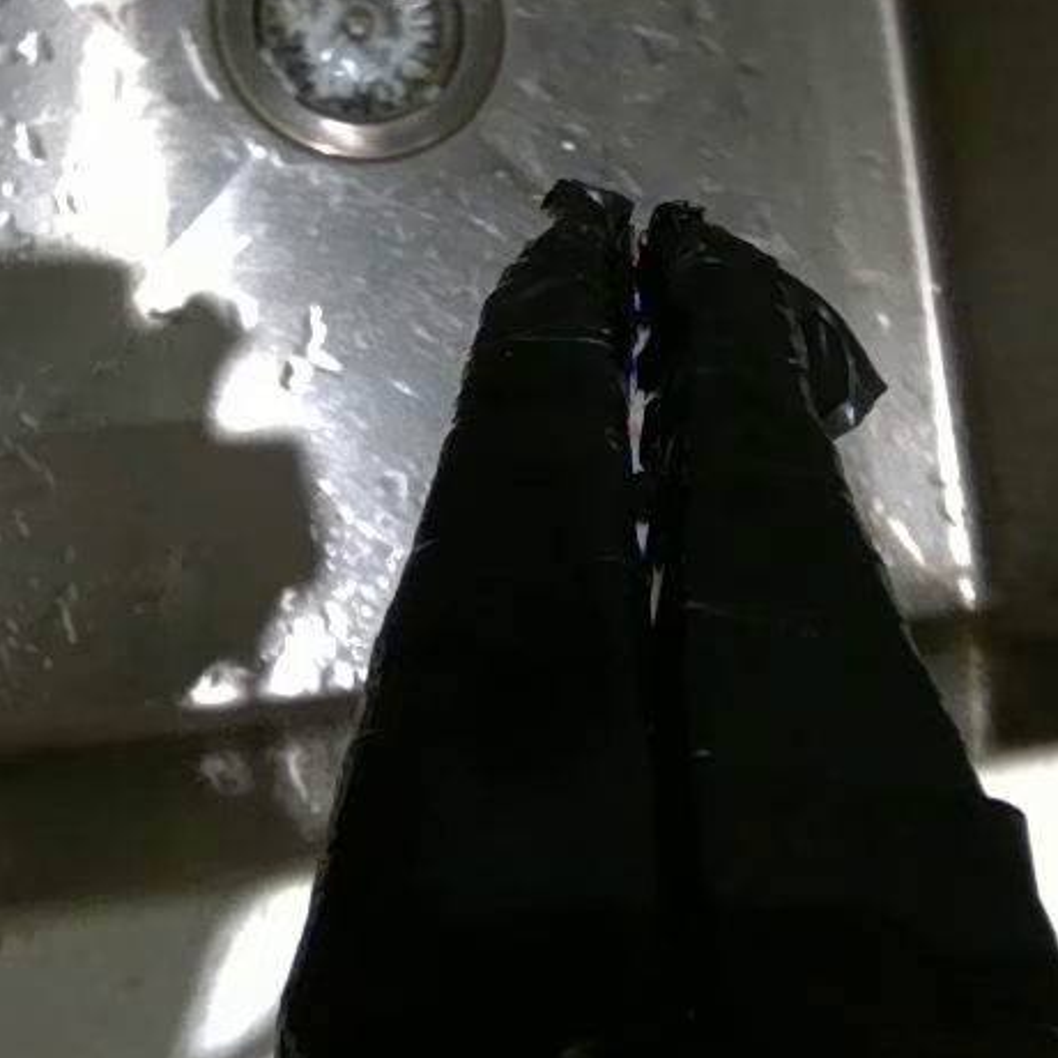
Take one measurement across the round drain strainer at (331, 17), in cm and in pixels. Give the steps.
Physical span ≈ 11.1 cm
Opposite edges: (212, 17), (500, 17)
Apparent span = 500 - 212 = 288 px
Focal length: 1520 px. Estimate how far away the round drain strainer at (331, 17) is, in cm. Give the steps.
Distance from the camera = focal length · physical span / apparent span = 1520 · 11.1 / 288 = 58.6 cm
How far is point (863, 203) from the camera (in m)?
0.616
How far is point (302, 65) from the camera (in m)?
0.576
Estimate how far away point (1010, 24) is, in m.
0.569
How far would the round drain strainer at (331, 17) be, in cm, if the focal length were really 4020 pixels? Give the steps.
Distance from the camera = focal length · physical span / apparent span = 4020 · 11.1 / 288 = 154.9 cm
